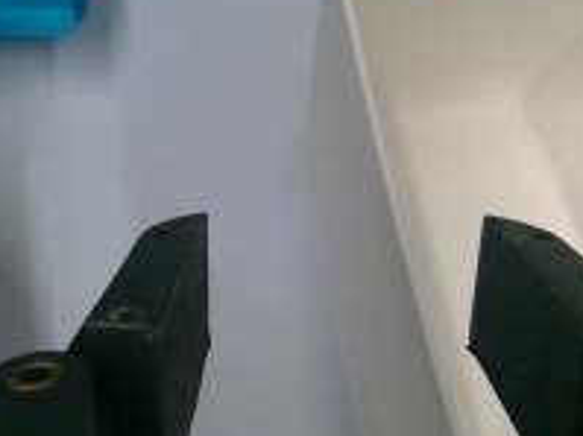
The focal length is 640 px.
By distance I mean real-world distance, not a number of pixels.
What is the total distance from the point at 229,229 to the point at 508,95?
0.15 metres

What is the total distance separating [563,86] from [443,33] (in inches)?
3.25

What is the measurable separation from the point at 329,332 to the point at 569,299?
0.20 meters

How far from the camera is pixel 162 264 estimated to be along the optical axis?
0.09 meters

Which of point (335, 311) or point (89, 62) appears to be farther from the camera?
point (89, 62)

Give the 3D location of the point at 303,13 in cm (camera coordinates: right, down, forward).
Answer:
(0.6, -10.6, 33.0)

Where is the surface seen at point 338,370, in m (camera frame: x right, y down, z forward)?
(0.019, 0.063, 0.266)

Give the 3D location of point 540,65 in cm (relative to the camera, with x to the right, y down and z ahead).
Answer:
(11.6, -7.1, 29.9)

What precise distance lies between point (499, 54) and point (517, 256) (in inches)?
8.70

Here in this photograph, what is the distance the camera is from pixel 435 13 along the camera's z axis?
0.25 m

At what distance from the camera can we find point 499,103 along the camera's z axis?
0.31 metres

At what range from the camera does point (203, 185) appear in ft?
0.96

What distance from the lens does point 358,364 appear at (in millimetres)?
256

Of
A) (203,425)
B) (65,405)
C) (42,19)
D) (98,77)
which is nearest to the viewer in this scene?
(65,405)

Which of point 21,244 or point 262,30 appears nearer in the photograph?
point 21,244

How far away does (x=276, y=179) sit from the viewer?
0.29 m

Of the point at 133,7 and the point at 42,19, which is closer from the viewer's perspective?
the point at 42,19

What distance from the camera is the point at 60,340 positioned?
10.33 inches

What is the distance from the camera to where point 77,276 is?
27.3cm

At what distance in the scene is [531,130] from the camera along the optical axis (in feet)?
1.01

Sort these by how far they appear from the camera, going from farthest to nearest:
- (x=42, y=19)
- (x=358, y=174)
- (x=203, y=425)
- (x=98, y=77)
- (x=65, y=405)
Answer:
1. (x=98, y=77)
2. (x=42, y=19)
3. (x=203, y=425)
4. (x=358, y=174)
5. (x=65, y=405)

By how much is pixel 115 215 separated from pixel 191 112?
0.06m

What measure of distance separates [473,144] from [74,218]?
0.19 m
